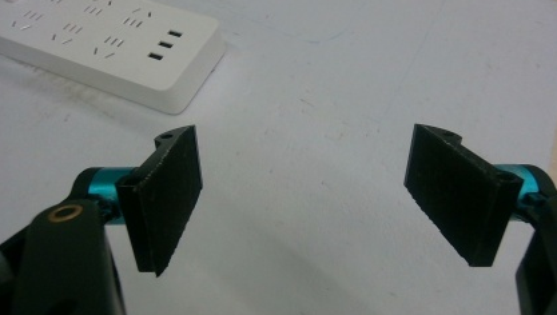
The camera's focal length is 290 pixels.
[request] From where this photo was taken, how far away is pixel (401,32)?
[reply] Roughly 279 mm.
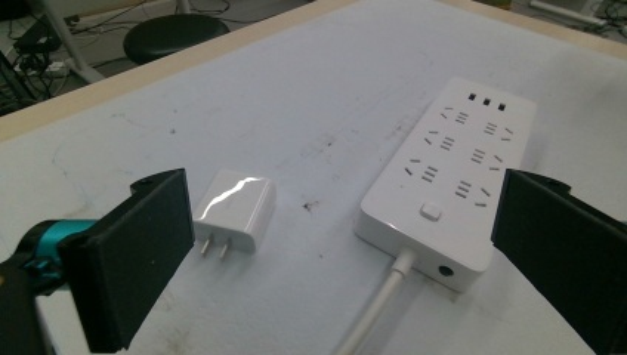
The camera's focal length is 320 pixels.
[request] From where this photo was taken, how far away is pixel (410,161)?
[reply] Roughly 246 mm.
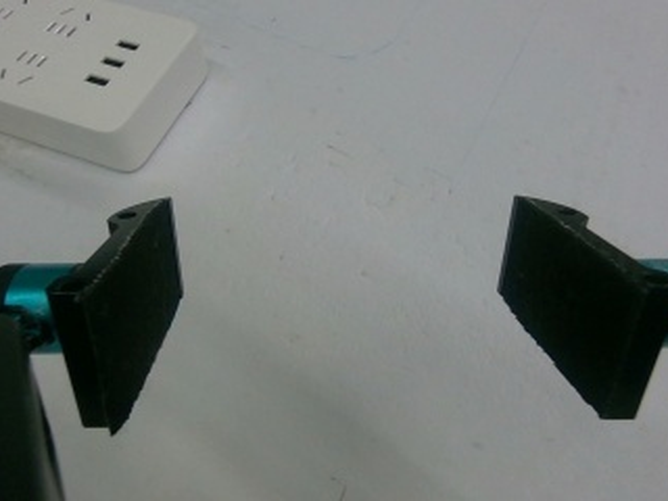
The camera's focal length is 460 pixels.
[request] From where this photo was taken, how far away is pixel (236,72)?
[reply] Roughly 263 mm.
